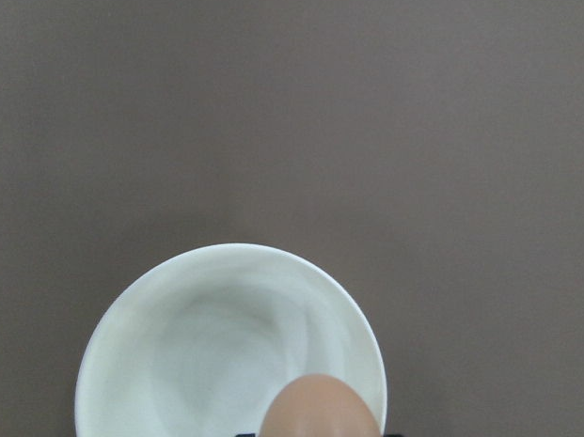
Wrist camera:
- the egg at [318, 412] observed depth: 0.159 m
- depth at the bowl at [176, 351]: 0.203 m
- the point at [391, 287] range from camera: 0.221 m
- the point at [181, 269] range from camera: 0.175 m
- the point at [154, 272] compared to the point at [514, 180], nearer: the point at [154, 272]
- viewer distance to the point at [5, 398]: 0.203 m
